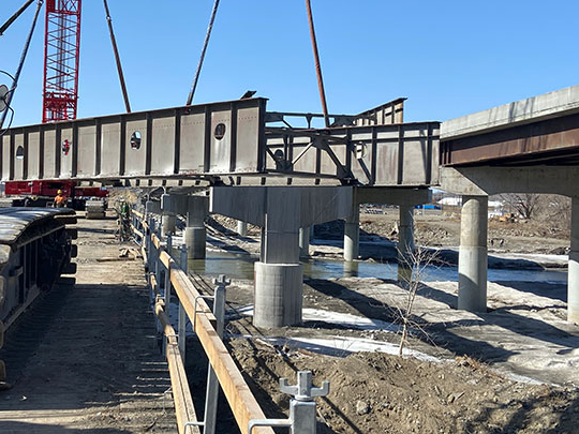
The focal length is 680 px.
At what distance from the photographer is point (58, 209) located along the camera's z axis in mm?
11212

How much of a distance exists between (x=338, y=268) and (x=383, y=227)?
81.3 ft

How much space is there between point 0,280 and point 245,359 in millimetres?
5816

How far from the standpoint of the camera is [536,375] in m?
12.6

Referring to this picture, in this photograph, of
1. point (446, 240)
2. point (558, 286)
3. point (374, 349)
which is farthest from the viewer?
point (446, 240)

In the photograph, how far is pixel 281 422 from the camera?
277cm

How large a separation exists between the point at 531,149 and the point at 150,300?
950 centimetres

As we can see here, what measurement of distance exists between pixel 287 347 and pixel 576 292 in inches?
375

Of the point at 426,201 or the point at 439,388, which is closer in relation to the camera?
the point at 439,388

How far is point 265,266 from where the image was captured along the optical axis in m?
15.4

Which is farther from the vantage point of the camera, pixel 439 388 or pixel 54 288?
pixel 54 288

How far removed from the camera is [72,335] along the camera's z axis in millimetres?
9828

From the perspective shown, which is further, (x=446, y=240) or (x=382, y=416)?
(x=446, y=240)

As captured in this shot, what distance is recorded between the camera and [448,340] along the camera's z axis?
15.4 metres

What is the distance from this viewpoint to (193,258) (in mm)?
30523

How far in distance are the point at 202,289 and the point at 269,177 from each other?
5.01 m

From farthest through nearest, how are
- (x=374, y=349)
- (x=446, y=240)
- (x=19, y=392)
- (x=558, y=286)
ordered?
(x=446, y=240) → (x=558, y=286) → (x=374, y=349) → (x=19, y=392)

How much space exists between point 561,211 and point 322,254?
47.7 m

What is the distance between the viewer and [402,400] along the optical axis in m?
10.2

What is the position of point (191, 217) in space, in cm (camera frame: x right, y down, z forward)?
(-447, 0, 3065)

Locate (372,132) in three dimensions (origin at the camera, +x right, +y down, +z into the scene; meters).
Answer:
(2.42, -2.49, 20.18)

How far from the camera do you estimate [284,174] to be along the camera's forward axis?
14.3m

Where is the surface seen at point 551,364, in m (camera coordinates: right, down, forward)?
(4.95, 2.80, 13.34)
